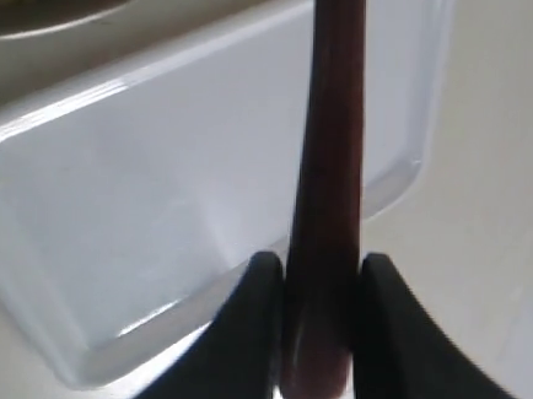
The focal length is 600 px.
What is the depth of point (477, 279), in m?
0.692
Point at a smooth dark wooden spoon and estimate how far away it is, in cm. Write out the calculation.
Location: (322, 265)
Opposite edges: (304, 139), (362, 142)
Span in the image = sqrt((362 - 304)^2 + (142 - 139)^2) = 58 px
Actual span: about 1.0 cm
Depth = focal length * actual span / span in the image = 600 * 1.0 / 58 = 10.3 cm
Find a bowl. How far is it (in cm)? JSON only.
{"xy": [16, 20], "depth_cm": 13.1}
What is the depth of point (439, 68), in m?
0.367
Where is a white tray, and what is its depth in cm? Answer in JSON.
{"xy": [112, 200], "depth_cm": 27.0}
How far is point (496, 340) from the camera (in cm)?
93.9
